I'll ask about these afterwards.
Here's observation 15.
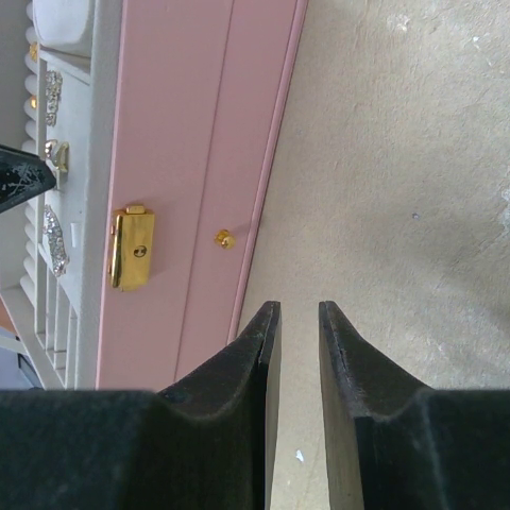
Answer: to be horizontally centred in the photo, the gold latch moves right.
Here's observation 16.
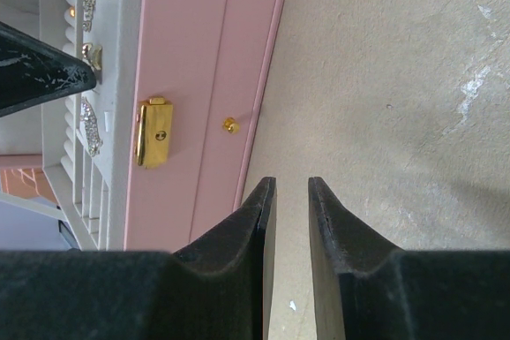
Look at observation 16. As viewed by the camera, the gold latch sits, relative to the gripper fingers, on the left.
